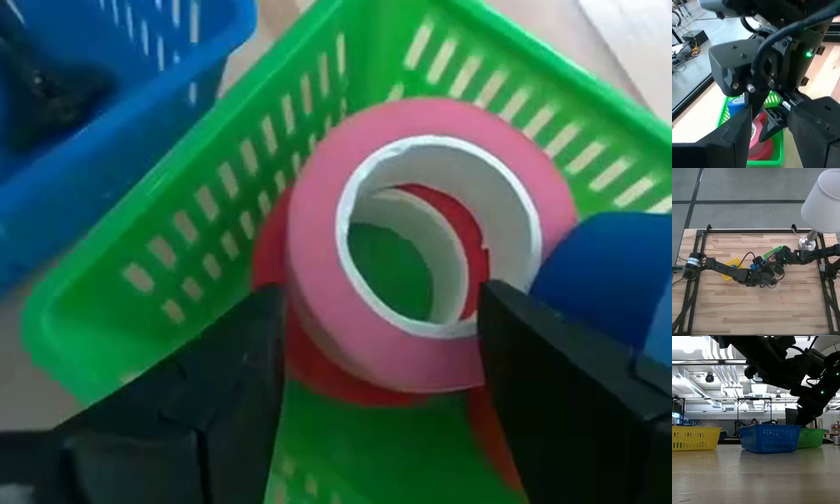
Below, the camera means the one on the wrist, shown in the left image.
Q: If the hand keeps moving straight where it points, how far until the fingertips are level with the pink roll at (431, 122) (cm)? Return JSON.
A: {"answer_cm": 2.3}
Q: How much higher or lower than the tool line is the blue bin at (43, 201), as seen by the wrist camera (cm)? Return JSON. Use signs: + is down.
A: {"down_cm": -1.9}
Q: how far is the pink roll at (431, 122) off the gripper line vertically in the hand cam
I need it in cm. Return JSON. Use signs: + is down.
A: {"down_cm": -3.2}
Q: Which side would I find the blue bin at (43, 201) on relative to my fingers, left or right? Return JSON.
A: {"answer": "left"}
Q: Give the along-axis distance from the fingertip plane to the blue bin at (43, 201). I need it in cm. Return JSON.
A: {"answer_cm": 0.9}
